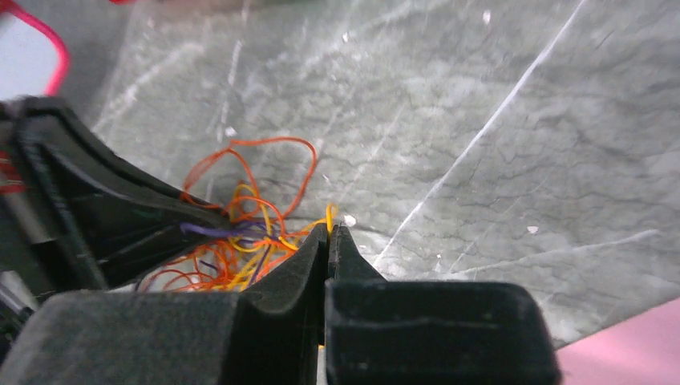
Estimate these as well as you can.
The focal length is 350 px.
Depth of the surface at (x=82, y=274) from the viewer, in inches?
I'd estimate 7.1 in.
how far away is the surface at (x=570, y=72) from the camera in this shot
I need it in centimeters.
It's 15.9 cm away.
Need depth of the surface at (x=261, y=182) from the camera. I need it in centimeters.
I'd say 24.0 cm.
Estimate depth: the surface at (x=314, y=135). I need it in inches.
Roughly 8.7 in.
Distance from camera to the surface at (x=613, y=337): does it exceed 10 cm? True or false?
true
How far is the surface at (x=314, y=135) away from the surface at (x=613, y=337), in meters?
That's roughly 0.184 m.
